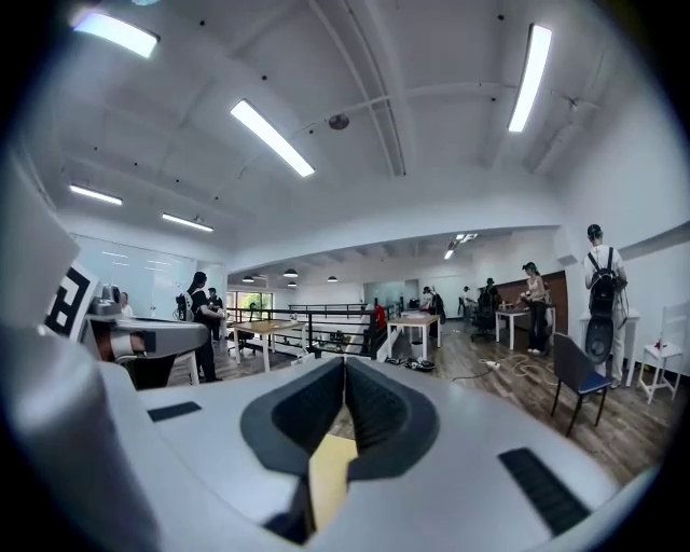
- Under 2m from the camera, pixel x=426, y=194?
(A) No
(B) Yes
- (A) No
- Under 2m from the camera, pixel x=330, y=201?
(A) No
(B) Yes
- (A) No
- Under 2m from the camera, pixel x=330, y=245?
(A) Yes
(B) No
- (B) No
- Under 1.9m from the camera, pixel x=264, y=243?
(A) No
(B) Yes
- (A) No
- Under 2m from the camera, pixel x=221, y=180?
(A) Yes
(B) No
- (B) No
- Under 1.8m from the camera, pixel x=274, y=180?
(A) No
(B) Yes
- (A) No
